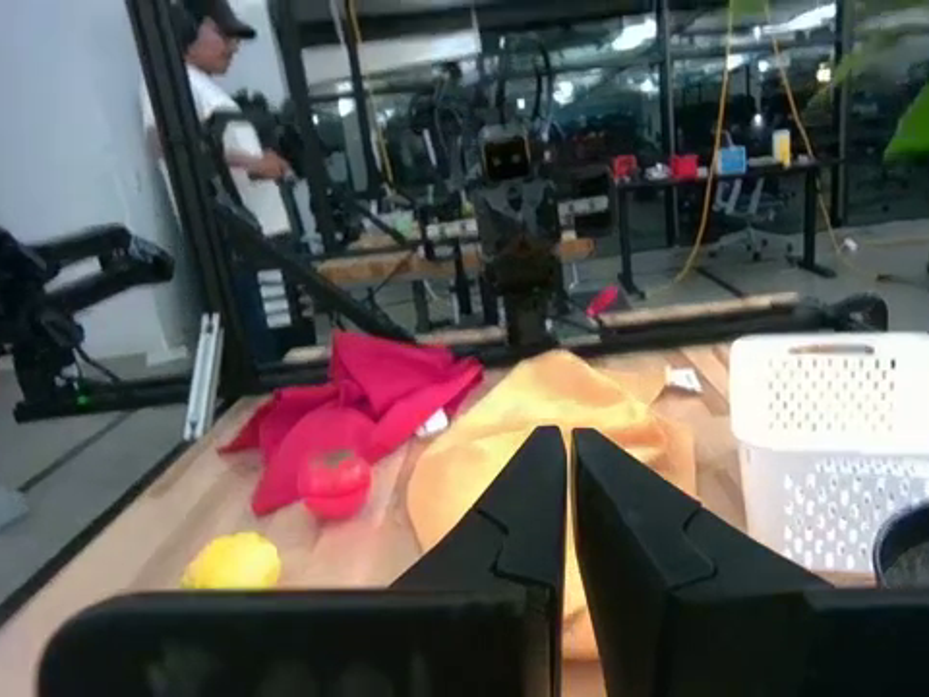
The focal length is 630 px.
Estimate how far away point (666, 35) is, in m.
4.227
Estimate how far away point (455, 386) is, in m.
0.676
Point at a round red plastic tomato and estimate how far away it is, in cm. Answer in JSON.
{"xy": [333, 484], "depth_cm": 46.4}
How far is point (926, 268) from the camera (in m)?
4.198
